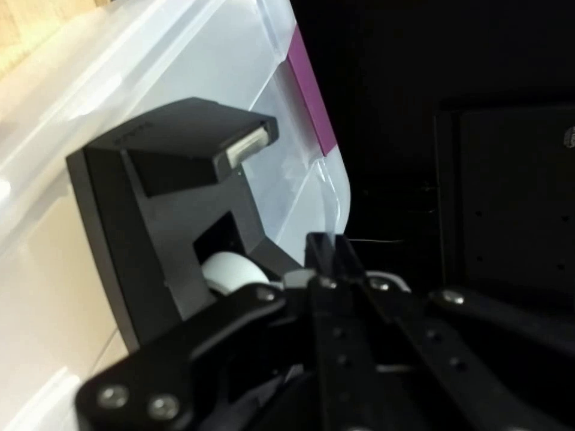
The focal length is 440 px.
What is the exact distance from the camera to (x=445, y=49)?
557 millimetres

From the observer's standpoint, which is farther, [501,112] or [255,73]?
[501,112]

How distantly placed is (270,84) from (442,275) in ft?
1.71

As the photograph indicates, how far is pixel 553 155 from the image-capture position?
547 mm

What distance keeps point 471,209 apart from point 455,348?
58.0cm

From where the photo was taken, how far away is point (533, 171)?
566 millimetres

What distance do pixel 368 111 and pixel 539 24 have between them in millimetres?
217

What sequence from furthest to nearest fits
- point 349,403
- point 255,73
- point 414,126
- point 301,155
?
point 414,126 → point 301,155 → point 255,73 → point 349,403

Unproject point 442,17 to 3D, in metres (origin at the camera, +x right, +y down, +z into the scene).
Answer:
(0.183, -0.236, 0.540)

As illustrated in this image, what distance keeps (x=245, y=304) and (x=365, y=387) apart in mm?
42

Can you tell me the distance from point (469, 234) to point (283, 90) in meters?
0.44

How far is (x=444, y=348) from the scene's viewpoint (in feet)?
0.31

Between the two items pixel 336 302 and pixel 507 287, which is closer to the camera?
pixel 336 302

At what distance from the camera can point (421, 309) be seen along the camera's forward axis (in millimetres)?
119

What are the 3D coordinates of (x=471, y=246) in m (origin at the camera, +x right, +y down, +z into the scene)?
(0.264, 0.045, 0.661)

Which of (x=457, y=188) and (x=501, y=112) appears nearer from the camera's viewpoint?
(x=501, y=112)

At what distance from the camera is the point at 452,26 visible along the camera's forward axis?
0.54 meters

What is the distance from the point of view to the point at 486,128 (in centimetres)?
56.9

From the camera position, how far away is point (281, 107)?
31.9cm

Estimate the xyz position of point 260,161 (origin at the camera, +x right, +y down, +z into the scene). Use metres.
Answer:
(-0.019, -0.038, 0.311)

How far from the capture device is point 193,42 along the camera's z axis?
0.761 feet

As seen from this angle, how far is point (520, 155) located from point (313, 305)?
0.54 m

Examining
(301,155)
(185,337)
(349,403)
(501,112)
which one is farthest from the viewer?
(501,112)
